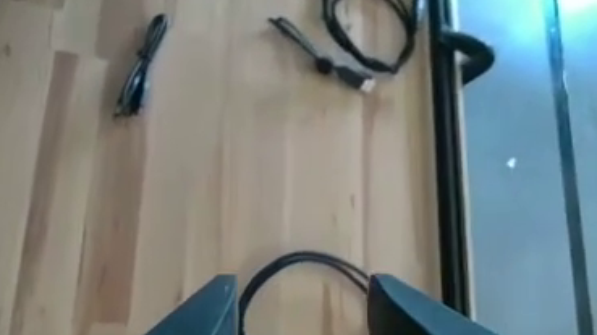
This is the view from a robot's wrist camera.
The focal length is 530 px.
Between the spot at (240, 243) and the spot at (503, 97), which is nearer the lens?

the spot at (240, 243)

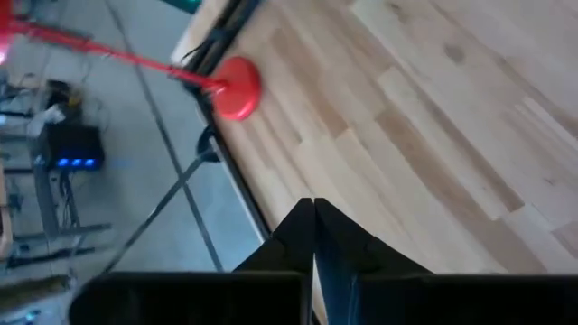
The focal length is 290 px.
Between the spot at (386, 44) and the spot at (163, 109), which is nearer the lens?

the spot at (386, 44)

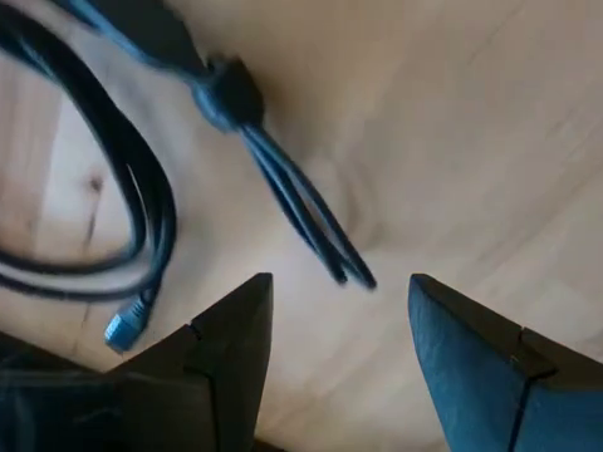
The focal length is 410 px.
Between the spot at (338, 403) and the spot at (564, 333), which is nearer the lens?

the spot at (564, 333)

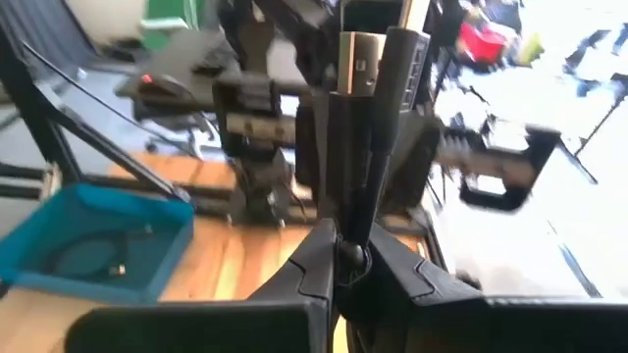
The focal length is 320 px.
Between the spot at (477, 36) and the spot at (129, 98), which is nearer the lens?

the spot at (129, 98)

